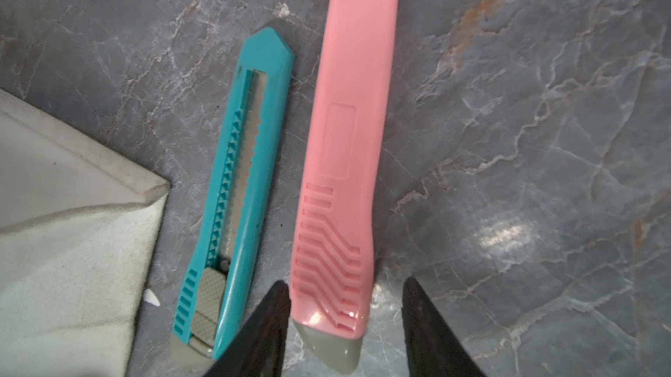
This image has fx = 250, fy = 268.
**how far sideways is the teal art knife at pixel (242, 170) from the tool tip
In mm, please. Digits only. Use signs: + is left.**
46

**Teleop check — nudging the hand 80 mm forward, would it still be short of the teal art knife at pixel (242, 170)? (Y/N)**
N

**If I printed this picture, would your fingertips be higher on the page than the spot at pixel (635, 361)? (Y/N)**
Y

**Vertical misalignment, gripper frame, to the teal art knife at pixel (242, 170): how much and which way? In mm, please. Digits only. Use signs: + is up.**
31

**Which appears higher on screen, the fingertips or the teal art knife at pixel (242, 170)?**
the teal art knife at pixel (242, 170)

